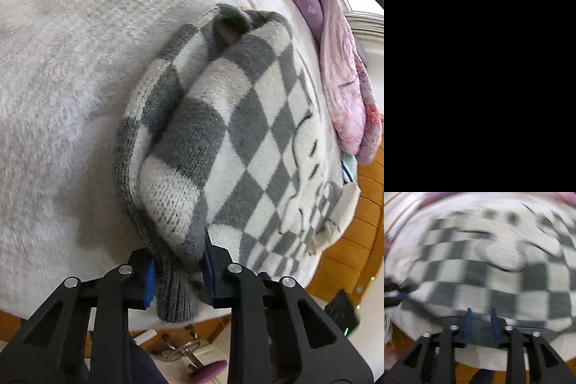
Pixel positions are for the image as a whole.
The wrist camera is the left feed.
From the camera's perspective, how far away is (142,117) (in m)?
0.09

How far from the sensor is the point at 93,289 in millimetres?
62

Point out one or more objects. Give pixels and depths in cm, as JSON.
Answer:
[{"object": "fluffy white bed cover", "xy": [31, 133], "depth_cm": 6.3}]

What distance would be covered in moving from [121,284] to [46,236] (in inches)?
2.42

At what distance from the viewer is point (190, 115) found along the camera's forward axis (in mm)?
96

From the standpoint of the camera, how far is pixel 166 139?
9.6 cm

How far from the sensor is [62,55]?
0.06m

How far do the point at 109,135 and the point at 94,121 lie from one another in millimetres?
13

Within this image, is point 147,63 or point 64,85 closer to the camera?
point 64,85

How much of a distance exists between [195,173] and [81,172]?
65 millimetres

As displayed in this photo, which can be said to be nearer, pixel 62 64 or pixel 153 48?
pixel 62 64

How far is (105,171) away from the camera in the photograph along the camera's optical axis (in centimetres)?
9.8

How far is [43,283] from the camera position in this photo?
8.2 centimetres

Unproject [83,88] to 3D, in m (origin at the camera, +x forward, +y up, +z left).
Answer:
(0.075, 0.058, 0.059)

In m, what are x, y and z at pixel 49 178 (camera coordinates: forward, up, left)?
(0.077, 0.008, 0.079)

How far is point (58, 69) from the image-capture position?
0.06 metres

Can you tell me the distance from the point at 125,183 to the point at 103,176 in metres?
0.02
